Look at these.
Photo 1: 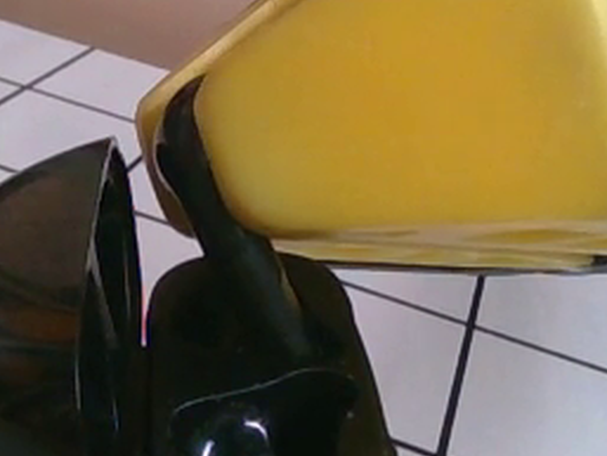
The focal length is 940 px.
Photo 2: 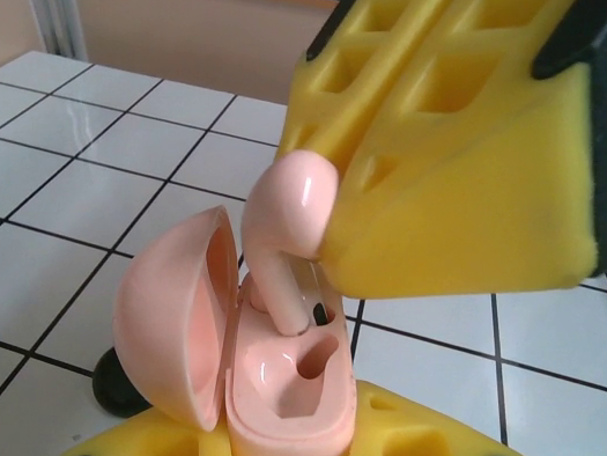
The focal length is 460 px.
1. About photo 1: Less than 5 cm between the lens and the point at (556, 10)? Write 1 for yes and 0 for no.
0
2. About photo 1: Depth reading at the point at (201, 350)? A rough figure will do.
The camera is 8 cm from the point at (201, 350).
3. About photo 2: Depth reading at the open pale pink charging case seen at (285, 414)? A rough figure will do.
Maybe 7 cm.
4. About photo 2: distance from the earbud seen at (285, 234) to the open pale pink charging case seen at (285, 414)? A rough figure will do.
Around 3 cm.
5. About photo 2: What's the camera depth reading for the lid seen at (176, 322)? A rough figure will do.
It's roughly 6 cm from the lens.
